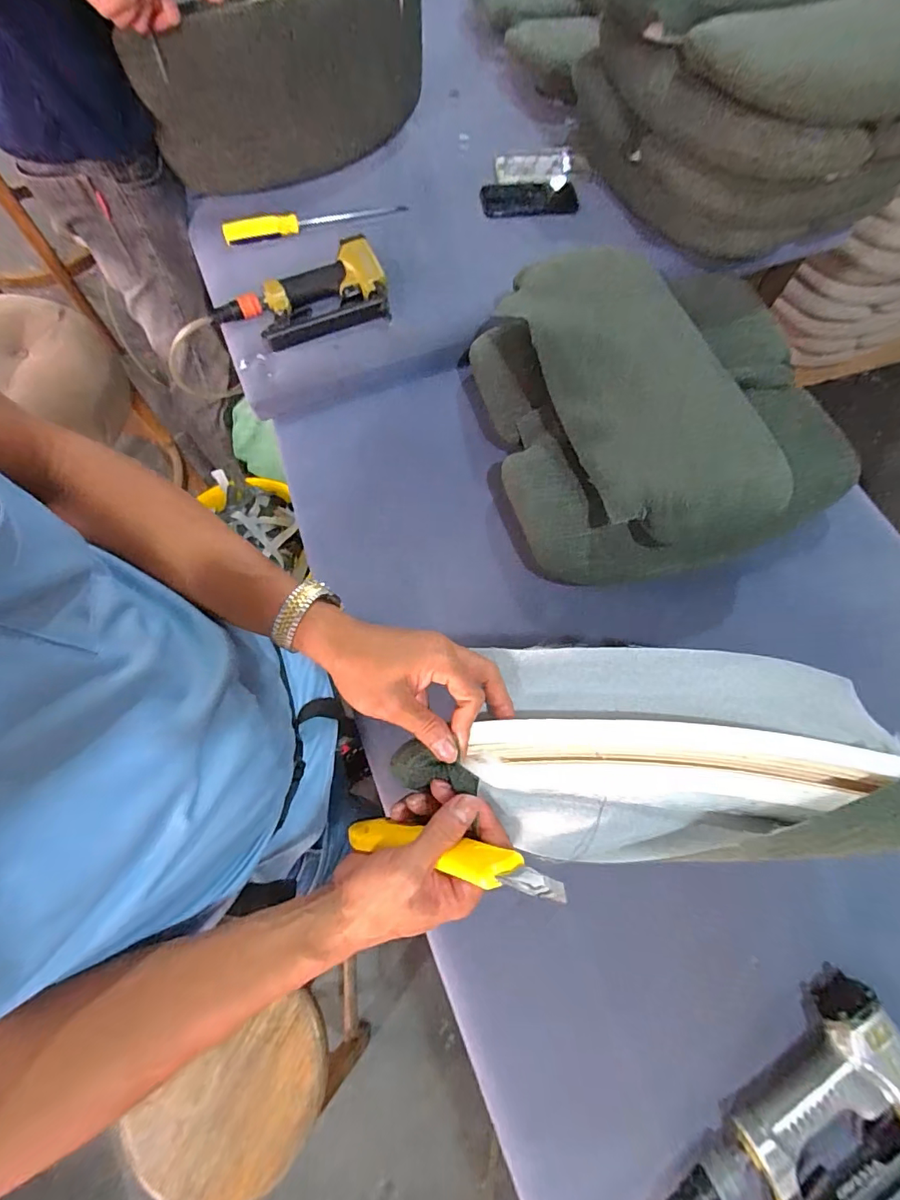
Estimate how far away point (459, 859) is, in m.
0.314
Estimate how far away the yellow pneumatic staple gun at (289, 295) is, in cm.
70.6
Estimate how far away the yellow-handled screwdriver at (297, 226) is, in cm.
77.8
